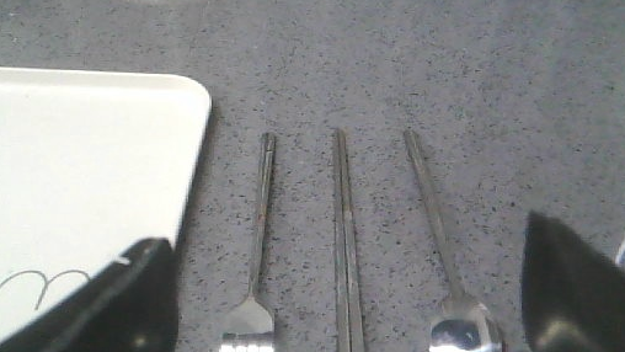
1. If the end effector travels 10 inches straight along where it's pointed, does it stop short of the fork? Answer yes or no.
no
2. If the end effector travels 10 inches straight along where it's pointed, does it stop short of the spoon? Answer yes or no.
no
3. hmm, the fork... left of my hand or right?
left
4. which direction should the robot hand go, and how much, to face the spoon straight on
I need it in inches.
right 2.3, down 5.7
